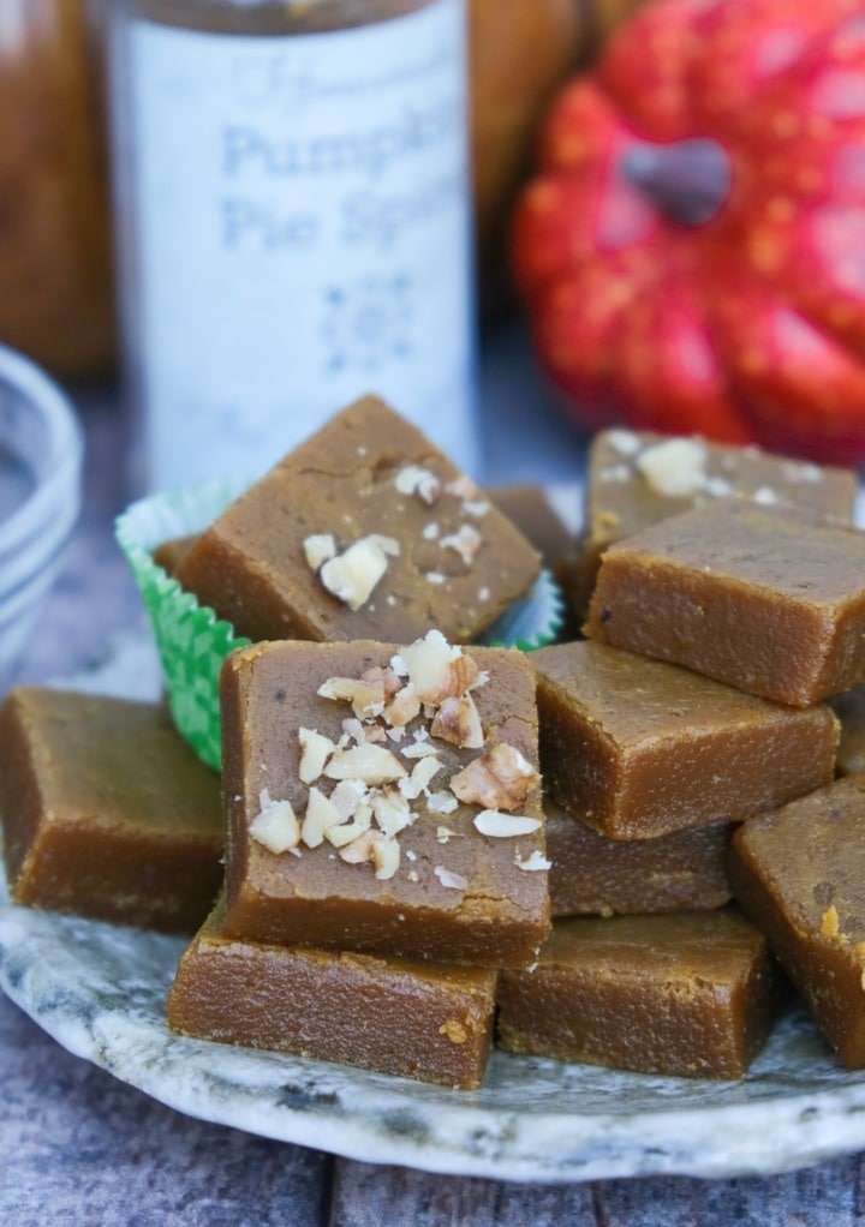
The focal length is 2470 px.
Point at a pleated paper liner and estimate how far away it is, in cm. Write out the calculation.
Location: (216, 634)
Edges: (142, 598), (559, 630)
Span in the image = sqrt((559 - 142)^2 + (630 - 598)^2) = 418 px
Actual span: about 4.6 cm
Distance from the camera = focal length * actual span / span in the image = 2470 * 4.6 / 418 = 27.2 cm
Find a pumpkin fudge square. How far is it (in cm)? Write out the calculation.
Location: (361, 542)
Edges: (179, 561), (523, 537)
Span in the image = sqrt((523 - 179)^2 + (561 - 537)^2) = 345 px
Actual span: about 3.6 cm
Distance from the camera = focal length * actual span / span in the image = 2470 * 3.6 / 345 = 25.8 cm
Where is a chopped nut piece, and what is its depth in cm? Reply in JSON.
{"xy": [496, 779], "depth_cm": 23.3}
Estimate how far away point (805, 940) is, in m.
0.23
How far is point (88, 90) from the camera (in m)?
0.35
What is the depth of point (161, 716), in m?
0.28
